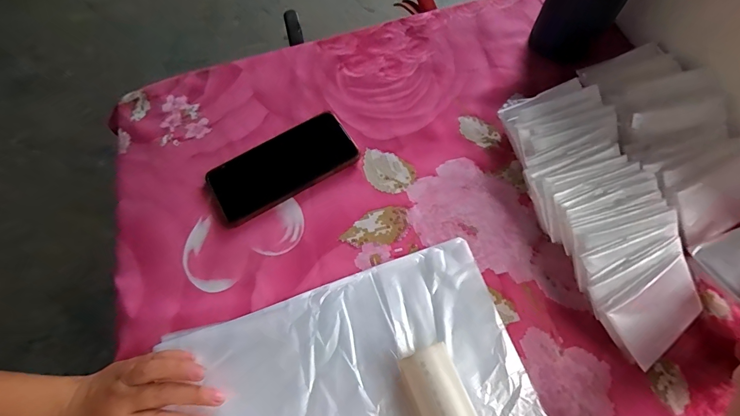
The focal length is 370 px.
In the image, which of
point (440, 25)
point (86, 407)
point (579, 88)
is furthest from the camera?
point (440, 25)

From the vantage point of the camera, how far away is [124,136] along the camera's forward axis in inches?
17.51

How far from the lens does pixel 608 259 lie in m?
0.325

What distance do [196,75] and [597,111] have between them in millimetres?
466

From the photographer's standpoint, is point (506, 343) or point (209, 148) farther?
point (209, 148)

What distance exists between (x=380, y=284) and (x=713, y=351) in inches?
10.97

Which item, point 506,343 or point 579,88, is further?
point 579,88

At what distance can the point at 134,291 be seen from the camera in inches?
14.40

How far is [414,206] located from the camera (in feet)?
1.278

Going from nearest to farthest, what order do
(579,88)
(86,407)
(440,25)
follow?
(86,407)
(579,88)
(440,25)

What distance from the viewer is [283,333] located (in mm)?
331

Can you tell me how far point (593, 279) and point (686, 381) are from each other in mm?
108

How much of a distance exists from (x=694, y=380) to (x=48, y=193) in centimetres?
143.5

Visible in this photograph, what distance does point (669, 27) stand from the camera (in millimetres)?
414

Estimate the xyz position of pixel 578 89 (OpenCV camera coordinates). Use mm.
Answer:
(212, -121, 392)

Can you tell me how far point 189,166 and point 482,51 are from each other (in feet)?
1.263

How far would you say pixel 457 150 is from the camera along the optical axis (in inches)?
16.35

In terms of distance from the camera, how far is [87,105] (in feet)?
3.261

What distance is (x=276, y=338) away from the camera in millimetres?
329

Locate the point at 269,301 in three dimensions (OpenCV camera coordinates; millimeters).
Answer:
(-96, 90, 348)

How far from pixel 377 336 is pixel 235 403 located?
0.134 m

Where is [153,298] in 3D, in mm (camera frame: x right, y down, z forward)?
(-217, 90, 357)

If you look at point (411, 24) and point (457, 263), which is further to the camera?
point (411, 24)
